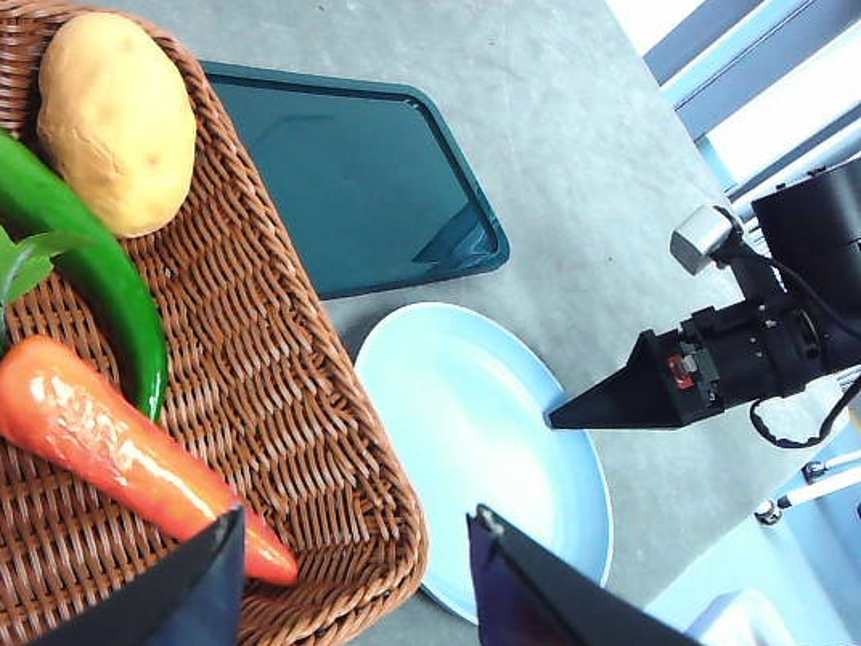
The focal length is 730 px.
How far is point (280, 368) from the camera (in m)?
0.333
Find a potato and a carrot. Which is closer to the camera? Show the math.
Potato: pixel (119, 118), depth ≈ 29.8 cm
Carrot: pixel (119, 450), depth ≈ 26.4 cm
Depths: 26.4 < 29.8
Closer: carrot
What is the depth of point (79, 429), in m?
0.256
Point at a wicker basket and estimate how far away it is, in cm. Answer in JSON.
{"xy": [301, 399], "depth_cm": 32.9}
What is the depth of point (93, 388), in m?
0.264
